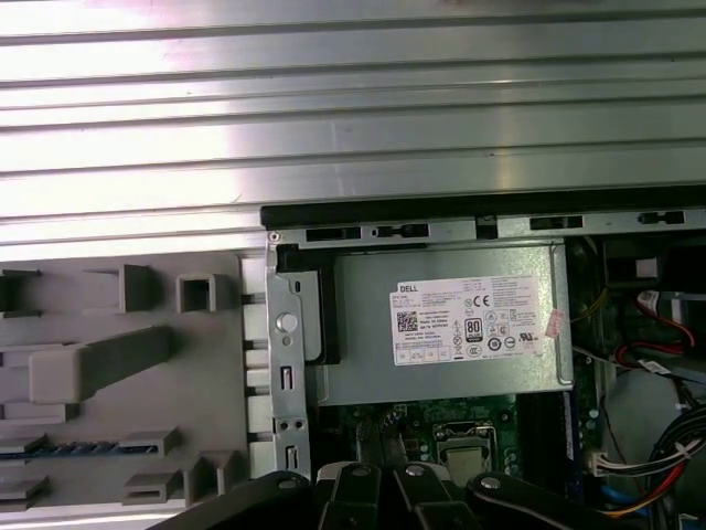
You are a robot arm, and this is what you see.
Query: How far is the spot at pixel (164,293) from where the picture was taken?
Options: 37.3 centimetres | 19.0 centimetres | 9.6 centimetres
Result: 37.3 centimetres
Query: For this image, is the spot at pixel (258,307) less than 30 centimetres away from the camera?
Options: No | Yes
Result: No
Query: Has the spot at pixel (417,162) got more than 20 centimetres of space between it and the camera?
Options: No | Yes
Result: Yes
Query: Give an estimate of the distance between the spot at pixel (164,293) and the spot at pixel (495,234).
Options: 17.8 centimetres | 44.3 centimetres | 28.1 centimetres | 11.3 centimetres
Result: 28.1 centimetres
Query: What is the true 3D distance from the spot at pixel (402,189) to the spot at pixel (258,307)?
Options: 16.2 centimetres | 10.3 centimetres
Result: 16.2 centimetres
Query: Next: the spot at pixel (110,103) or the spot at pixel (495,234), which is closer to the camera?
Options: the spot at pixel (495,234) | the spot at pixel (110,103)
Result: the spot at pixel (495,234)
Query: what is distance of the spot at pixel (402,189) to the camera
Options: 26.5 centimetres | 80.6 centimetres | 38.4 centimetres | 55.7 centimetres
Result: 38.4 centimetres
